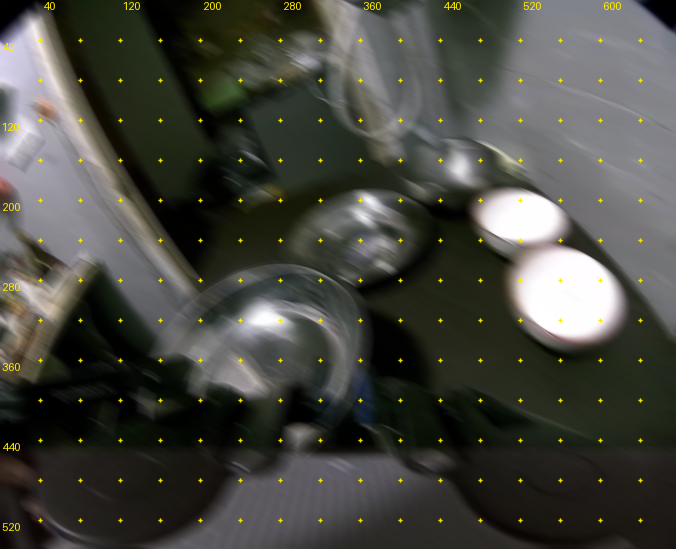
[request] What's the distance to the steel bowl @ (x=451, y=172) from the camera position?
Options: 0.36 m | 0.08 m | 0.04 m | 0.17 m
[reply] 0.36 m
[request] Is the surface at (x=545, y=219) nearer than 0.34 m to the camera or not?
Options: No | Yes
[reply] Yes
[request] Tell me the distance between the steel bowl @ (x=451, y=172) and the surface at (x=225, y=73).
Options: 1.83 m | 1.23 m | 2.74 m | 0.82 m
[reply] 1.83 m
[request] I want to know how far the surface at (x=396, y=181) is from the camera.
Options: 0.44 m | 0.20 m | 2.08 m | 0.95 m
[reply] 0.44 m
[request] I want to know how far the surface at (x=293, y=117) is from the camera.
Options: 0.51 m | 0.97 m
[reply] 0.97 m
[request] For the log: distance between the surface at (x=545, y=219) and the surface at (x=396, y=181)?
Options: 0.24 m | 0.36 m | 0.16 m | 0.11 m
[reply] 0.24 m
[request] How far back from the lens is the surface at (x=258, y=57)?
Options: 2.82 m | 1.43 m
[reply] 1.43 m
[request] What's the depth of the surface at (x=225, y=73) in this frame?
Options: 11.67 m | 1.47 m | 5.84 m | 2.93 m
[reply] 1.47 m
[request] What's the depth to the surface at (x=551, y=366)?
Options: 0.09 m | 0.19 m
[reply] 0.19 m
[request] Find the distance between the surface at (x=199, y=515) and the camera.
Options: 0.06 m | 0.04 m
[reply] 0.04 m
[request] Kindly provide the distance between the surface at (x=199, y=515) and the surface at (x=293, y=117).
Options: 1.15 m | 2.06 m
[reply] 1.15 m
